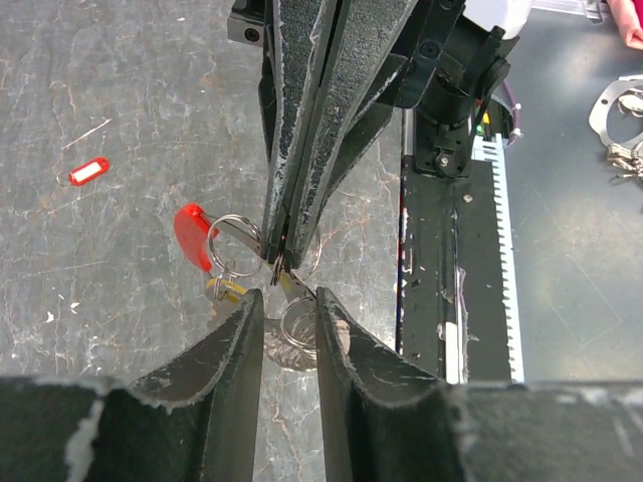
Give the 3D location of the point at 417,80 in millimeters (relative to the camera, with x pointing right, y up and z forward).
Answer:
(34, 58, 159)

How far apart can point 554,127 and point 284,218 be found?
1.963 ft

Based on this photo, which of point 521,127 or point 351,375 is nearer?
point 351,375

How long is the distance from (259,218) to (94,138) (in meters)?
0.229

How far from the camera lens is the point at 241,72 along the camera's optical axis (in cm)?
58.2

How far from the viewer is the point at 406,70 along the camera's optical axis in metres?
0.152

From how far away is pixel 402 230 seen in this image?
50.5 centimetres

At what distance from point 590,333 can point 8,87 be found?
74.8 cm

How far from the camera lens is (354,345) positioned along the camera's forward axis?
3.73 inches

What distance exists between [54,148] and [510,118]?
1.905 feet

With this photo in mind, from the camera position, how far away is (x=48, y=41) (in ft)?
1.861

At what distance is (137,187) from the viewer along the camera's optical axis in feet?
1.601

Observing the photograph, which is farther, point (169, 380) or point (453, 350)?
point (453, 350)

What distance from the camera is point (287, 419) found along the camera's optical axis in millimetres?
404

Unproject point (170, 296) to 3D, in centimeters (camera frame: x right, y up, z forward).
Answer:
(-15.7, -5.8, 43.9)

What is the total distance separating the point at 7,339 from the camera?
0.399 m

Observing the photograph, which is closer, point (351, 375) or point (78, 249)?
point (351, 375)

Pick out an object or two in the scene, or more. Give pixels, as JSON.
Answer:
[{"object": "keyring", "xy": [237, 238]}, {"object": "red key tag", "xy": [191, 236]}]
